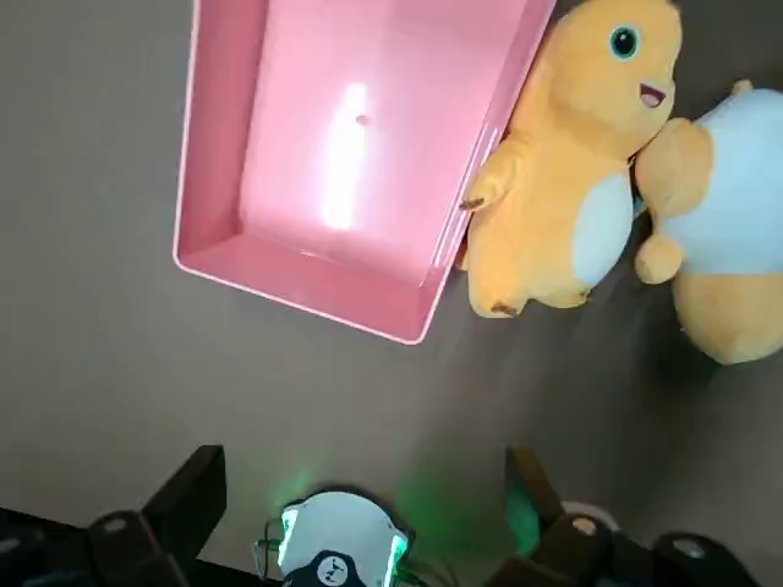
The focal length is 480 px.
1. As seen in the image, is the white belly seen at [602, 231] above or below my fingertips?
In the image, the white belly seen at [602, 231] is above the fingertips.
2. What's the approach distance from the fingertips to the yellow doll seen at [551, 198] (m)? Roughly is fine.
That'd be 0.20 m.
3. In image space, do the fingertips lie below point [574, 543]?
No.
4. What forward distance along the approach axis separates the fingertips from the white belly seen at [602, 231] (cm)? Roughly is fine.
21 cm more.
